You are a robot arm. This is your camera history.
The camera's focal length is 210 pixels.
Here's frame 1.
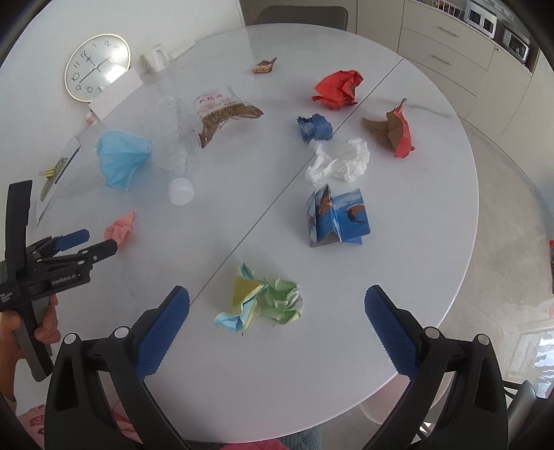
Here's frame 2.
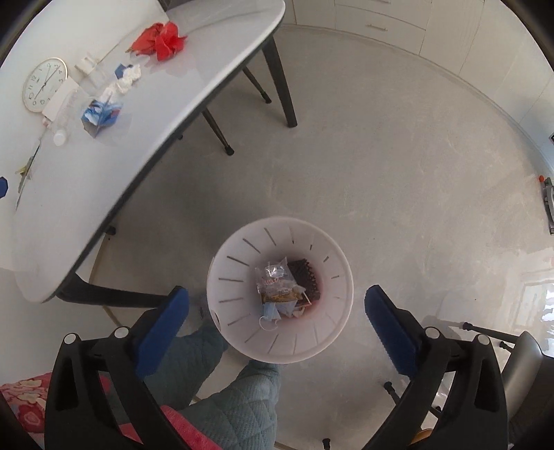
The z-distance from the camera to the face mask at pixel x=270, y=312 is 47.5 cm.
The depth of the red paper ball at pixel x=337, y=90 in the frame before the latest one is 26.2 cm.
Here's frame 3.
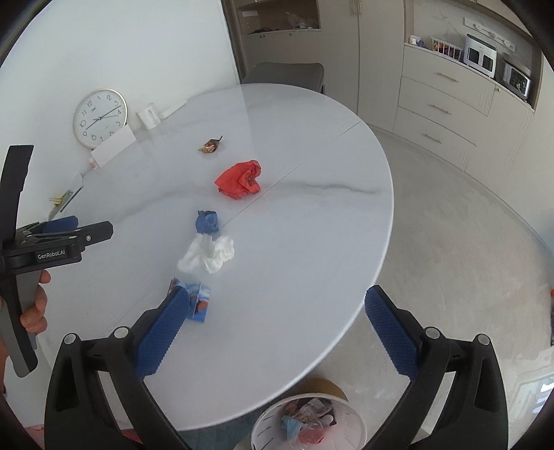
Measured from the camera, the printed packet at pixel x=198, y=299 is 26.7 cm away.
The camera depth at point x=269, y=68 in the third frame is 80.4 cm.
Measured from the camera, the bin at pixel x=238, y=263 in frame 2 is 43.7 cm away.
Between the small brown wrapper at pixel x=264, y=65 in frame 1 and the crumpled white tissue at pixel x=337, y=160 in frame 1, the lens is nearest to the crumpled white tissue.
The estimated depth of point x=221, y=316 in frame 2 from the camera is 35.6 cm.
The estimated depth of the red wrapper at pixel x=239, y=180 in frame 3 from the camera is 34.8 cm.
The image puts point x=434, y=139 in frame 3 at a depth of 135.8 cm.
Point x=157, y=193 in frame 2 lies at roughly 109.3 cm from the camera.
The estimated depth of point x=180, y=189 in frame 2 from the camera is 106.6 cm.
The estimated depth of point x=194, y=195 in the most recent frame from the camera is 40.4 cm.
